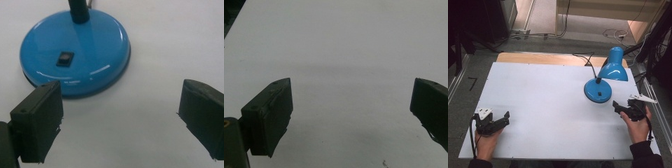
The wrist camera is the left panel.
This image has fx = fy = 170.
**how wide would u say the small black switch at (x=65, y=58) is**
0.6 in

**distance from camera to the small black switch at (x=65, y=58)?**
7.2 in

